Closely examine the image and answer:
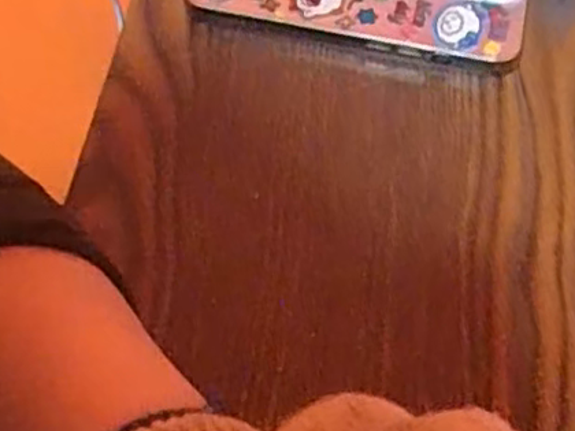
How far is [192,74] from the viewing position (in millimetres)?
344

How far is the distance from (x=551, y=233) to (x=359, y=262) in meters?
0.07

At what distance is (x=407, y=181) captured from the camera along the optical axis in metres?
0.32

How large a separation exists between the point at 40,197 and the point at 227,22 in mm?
124

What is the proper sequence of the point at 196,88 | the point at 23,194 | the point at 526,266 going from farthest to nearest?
the point at 196,88 > the point at 526,266 > the point at 23,194

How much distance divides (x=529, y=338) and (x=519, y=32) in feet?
0.45

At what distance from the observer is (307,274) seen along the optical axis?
1.005 feet

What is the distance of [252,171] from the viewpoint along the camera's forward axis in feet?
1.05

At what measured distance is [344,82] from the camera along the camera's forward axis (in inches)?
13.48

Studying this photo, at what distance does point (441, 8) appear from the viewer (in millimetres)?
355

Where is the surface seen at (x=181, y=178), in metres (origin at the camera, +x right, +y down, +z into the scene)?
(-0.039, -0.014, 0.319)

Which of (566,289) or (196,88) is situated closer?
(566,289)

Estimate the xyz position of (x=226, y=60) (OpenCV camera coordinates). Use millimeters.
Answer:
(-24, -63, 350)

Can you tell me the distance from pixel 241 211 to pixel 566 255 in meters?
0.12

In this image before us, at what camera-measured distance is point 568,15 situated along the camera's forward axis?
1.203 ft

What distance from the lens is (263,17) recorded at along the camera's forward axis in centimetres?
35.8

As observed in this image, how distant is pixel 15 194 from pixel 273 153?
0.10 meters

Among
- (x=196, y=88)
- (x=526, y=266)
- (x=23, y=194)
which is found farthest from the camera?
(x=196, y=88)

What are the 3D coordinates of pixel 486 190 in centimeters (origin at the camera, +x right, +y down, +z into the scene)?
(7.5, -0.9, 31.6)

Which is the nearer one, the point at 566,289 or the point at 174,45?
the point at 566,289

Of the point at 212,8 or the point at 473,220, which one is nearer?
the point at 473,220

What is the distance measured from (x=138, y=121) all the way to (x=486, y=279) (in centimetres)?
14.4

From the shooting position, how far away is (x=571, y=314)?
0.29 metres
